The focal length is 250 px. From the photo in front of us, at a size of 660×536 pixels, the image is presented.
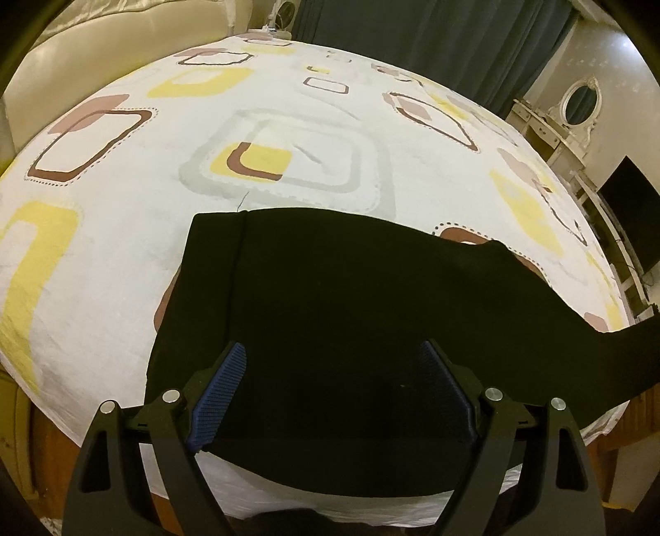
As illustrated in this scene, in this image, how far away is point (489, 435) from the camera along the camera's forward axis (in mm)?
50

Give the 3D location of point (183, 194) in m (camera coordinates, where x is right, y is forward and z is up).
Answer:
(-0.144, 0.206, 0.079)

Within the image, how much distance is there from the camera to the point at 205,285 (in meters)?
0.145

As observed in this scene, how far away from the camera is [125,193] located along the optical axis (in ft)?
0.616

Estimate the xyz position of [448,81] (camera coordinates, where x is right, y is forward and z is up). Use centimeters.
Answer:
(129.1, 195.6, 215.5)

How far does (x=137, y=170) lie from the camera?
20.8 centimetres

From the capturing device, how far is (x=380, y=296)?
0.551 feet

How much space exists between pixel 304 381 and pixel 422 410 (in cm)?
7.3

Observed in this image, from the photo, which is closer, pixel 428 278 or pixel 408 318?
pixel 408 318

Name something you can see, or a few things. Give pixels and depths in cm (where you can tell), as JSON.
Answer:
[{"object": "oval mirror", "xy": [582, 103]}, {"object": "white sheet", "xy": [288, 123], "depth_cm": 32.0}, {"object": "dark screen", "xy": [631, 205]}]

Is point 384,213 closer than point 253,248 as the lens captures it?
No

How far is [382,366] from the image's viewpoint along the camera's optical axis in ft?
0.464

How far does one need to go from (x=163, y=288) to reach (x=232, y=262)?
0.061 metres

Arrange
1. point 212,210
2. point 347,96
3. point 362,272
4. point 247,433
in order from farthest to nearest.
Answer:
1. point 347,96
2. point 212,210
3. point 362,272
4. point 247,433

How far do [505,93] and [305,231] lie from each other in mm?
3381

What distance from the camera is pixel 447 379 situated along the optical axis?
0.269ft

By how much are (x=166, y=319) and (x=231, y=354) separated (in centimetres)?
6.7

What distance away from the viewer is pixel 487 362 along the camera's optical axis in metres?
0.164
